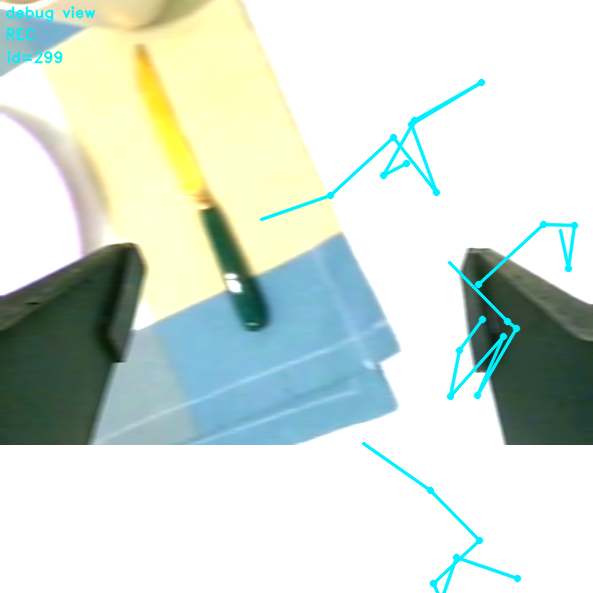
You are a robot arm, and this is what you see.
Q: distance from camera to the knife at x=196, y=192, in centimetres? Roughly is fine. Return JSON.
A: {"estimate_cm": 37}
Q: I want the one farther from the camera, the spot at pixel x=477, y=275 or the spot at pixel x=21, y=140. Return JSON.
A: {"estimate": "spot at pixel x=21, y=140"}
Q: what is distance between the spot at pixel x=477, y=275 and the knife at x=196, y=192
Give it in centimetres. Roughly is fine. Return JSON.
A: {"estimate_cm": 25}
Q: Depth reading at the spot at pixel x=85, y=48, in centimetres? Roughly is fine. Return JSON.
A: {"estimate_cm": 39}
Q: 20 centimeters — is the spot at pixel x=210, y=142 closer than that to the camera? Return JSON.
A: {"estimate": false}
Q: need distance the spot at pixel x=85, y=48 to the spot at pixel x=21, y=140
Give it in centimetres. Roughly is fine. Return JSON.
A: {"estimate_cm": 8}
